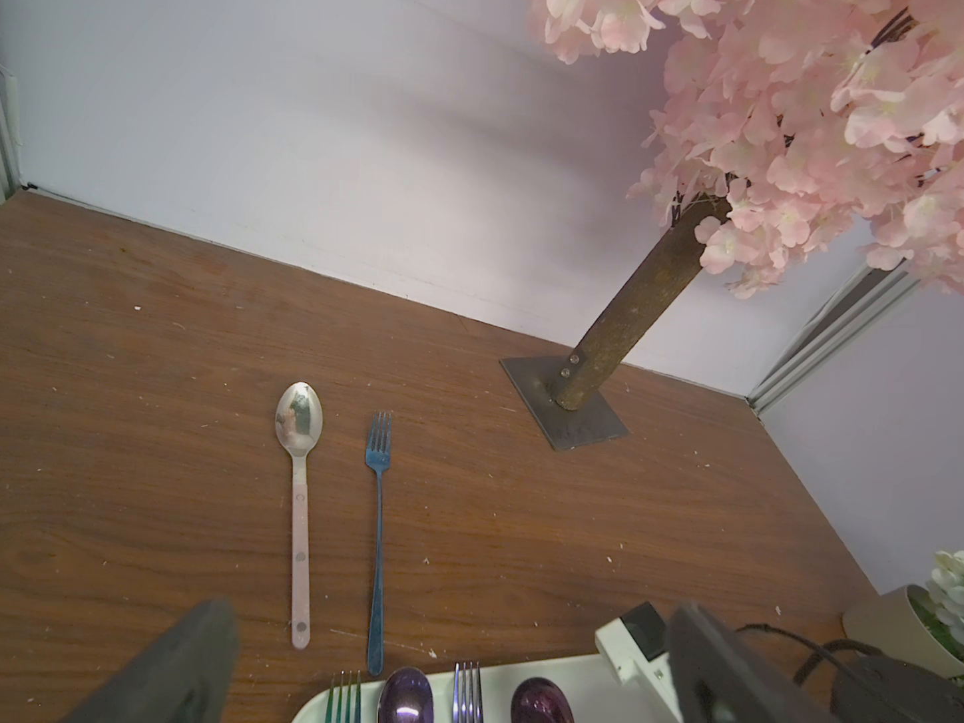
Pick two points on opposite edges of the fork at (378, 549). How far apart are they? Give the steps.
Physical size ≈ 22.0 cm
Edge pixels: (378, 413), (378, 675)
Size in pixels = 675 - 413 = 262 px
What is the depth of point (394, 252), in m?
0.626
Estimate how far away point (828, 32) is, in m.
0.258
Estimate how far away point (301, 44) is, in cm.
47.7
